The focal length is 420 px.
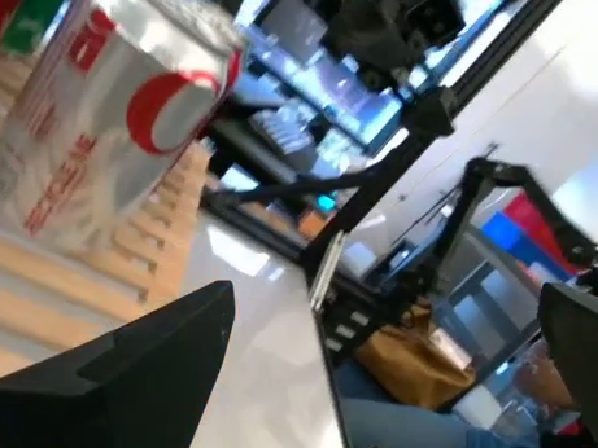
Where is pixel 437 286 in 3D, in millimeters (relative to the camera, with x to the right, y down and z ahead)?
(291, 132, 854)

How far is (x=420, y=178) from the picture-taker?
130.21 inches

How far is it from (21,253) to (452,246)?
0.787 metres

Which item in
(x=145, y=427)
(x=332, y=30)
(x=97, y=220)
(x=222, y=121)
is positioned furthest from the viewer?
(x=222, y=121)

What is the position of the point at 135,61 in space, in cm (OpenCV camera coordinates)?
(-6.1, -6.1, 16.3)

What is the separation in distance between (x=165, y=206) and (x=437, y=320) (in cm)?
127.9

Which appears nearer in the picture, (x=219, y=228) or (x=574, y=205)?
(x=219, y=228)

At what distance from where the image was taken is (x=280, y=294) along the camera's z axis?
2.259 ft

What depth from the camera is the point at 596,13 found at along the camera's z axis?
9.186ft

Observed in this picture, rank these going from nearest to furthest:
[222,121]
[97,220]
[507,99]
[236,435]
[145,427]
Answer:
[145,427] < [97,220] < [236,435] < [222,121] < [507,99]

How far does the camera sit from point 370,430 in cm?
68.2

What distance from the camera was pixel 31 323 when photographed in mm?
172

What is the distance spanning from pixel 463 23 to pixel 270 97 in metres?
0.971

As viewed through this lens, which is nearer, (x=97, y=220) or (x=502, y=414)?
(x=97, y=220)

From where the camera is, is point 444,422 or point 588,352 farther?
point 444,422

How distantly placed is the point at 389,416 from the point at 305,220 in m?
0.459

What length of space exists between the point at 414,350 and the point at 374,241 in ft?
7.231

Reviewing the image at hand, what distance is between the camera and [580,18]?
110.97 inches

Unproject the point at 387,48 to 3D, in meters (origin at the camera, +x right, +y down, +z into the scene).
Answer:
(0.074, -0.147, 0.345)

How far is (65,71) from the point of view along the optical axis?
0.552 feet

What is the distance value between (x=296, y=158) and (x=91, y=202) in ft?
3.259

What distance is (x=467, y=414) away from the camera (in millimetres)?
1066

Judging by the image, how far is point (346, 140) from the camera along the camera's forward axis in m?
3.503
